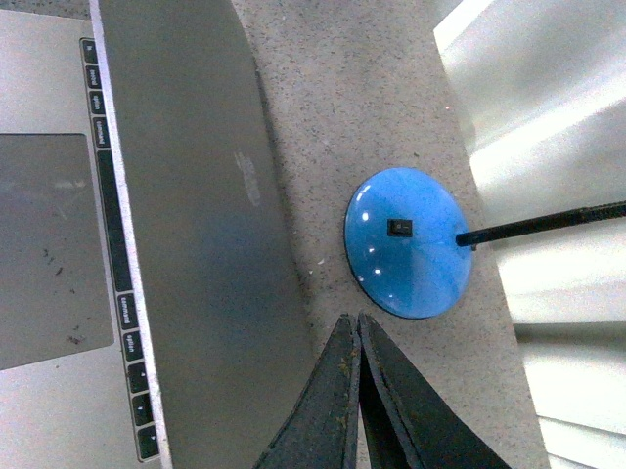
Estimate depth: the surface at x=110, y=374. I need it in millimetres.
228 mm
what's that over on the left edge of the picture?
it's part of an open laptop, showing some keys and the trackpad.
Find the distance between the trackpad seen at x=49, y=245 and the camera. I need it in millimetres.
230 mm
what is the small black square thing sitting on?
the round blue object
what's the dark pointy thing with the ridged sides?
it looks like one of the gripper's fingers.
